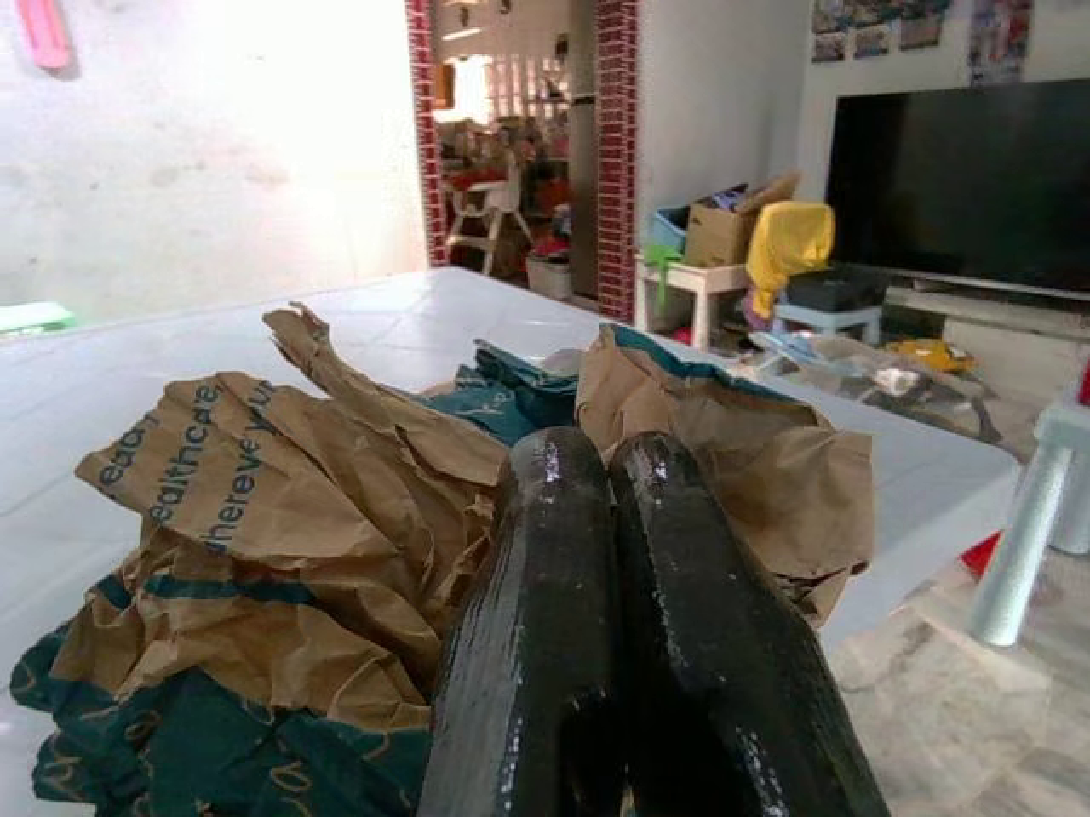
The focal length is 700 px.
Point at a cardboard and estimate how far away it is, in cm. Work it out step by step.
Position in the image: (792, 480)
Edges: (599, 337), (871, 554)
Apparent size = √((871 − 599)² + (554 − 337)²) = 348 px
Real size ≈ 5.8 cm
Depth = focal length × real size / apparent size = 700 × 5.8 / 348 = 11.7 cm
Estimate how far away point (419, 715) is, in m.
0.090
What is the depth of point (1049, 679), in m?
1.165
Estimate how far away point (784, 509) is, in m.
0.112
